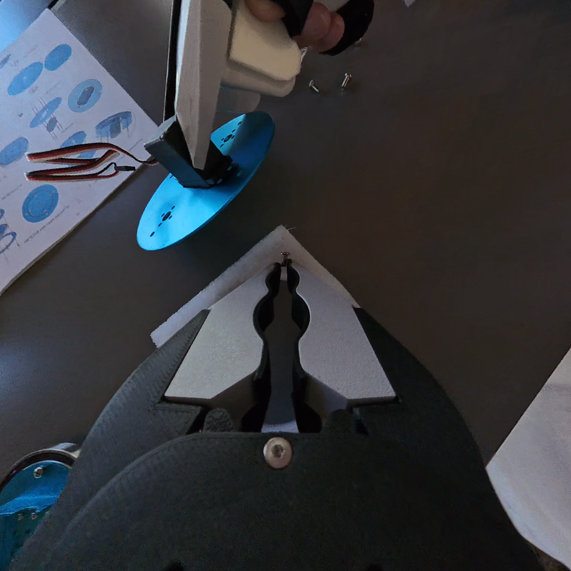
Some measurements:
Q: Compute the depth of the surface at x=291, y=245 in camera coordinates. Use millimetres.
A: around 169 mm
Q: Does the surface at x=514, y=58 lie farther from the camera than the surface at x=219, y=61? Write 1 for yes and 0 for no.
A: 1
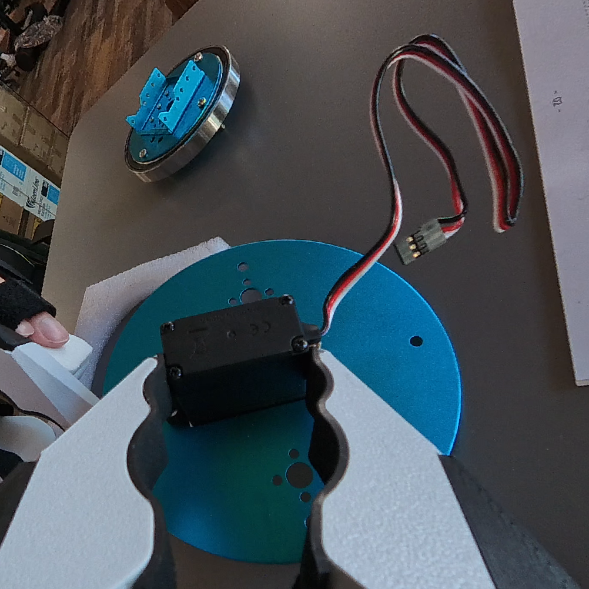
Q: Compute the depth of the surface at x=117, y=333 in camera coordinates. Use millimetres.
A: around 283 mm
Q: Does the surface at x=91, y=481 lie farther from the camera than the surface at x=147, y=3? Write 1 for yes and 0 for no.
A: 0
